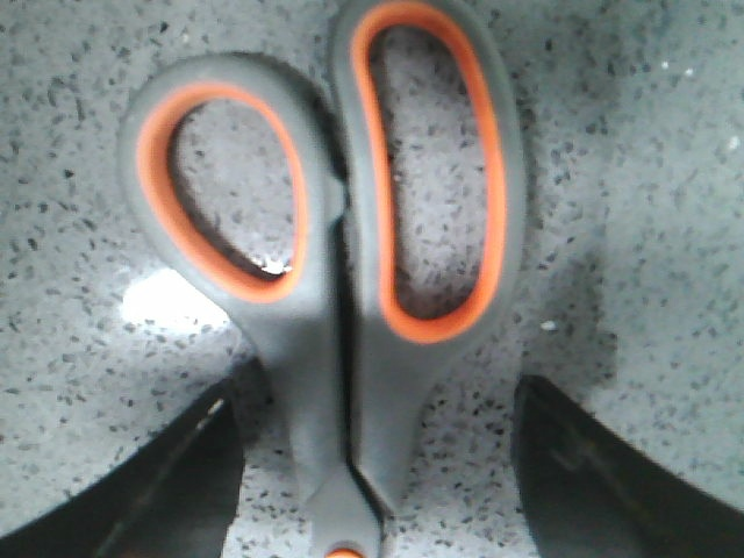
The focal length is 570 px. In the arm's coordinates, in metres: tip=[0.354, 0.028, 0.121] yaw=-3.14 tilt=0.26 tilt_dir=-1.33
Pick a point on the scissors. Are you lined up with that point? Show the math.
Scissors: pixel (352, 409)
Going straight down, the gripper lands at: (379, 419)
Gap right in the image ~ -0.006 m
Gap up in the image ~ 0.001 m
Image right, in the arm's axes = (cos(yaw), sin(yaw)) = (cos(-3.14), sin(-3.14)) = (-1.000, -0.002)
Image up, in the arm's axes = (-sin(yaw), cos(yaw)) = (0.002, -1.000)
Move = gap right * image right + gap up * image up = -0.006 * (-1.000, -0.002) + 0.001 * (0.002, -1.000) = (0.006, -0.001) m
Goal = tip + move = (0.354, 0.028) + (0.006, -0.001) = (0.360, 0.027) m
Length of the move = sqrt(0.006**2 + (-0.001)**2) = 0.006 m
Lined up (within 0.02 m)? 0.006 < 0.02, so yes
